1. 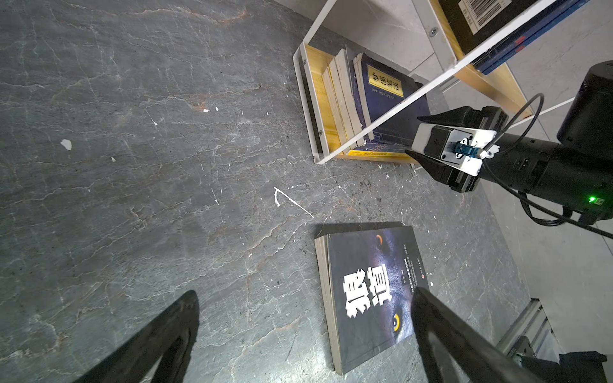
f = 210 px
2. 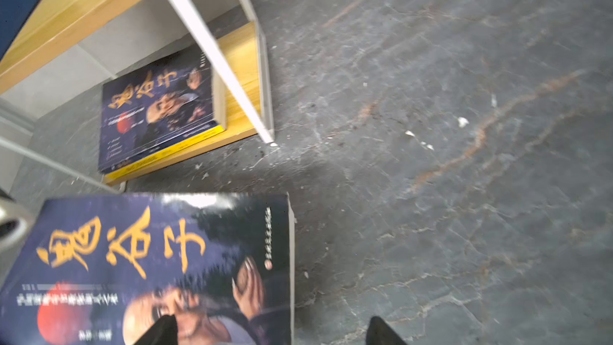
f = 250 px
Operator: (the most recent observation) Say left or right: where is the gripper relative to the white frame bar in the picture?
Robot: right
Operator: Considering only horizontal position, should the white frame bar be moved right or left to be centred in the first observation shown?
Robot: left
